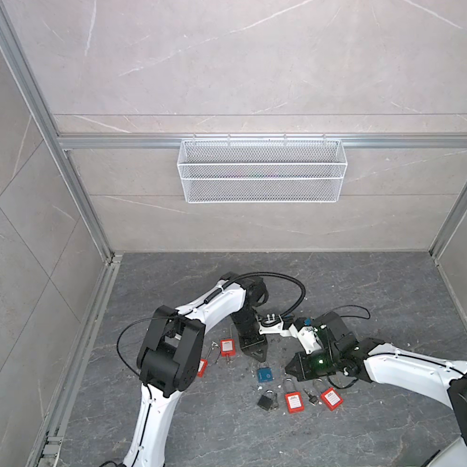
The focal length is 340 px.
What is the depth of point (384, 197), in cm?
109.7
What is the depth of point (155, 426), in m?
0.61
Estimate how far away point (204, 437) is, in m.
0.84
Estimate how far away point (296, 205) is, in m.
1.12
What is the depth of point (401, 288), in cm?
114.0
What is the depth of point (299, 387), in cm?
91.7
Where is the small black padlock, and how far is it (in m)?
(266, 401), 0.892 m
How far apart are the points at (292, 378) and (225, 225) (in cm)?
56.3
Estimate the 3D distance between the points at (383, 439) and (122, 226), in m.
1.02
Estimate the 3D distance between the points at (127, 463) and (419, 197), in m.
1.08
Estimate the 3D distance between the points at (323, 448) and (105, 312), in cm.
74.7
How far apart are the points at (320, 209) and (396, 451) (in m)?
0.73
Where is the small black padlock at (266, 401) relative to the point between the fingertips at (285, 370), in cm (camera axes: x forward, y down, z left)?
0.9, 8.2, 4.9
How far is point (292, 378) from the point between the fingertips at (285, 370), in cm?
6.2
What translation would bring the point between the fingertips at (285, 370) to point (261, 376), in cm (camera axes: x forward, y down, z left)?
4.3, 2.6, 6.0
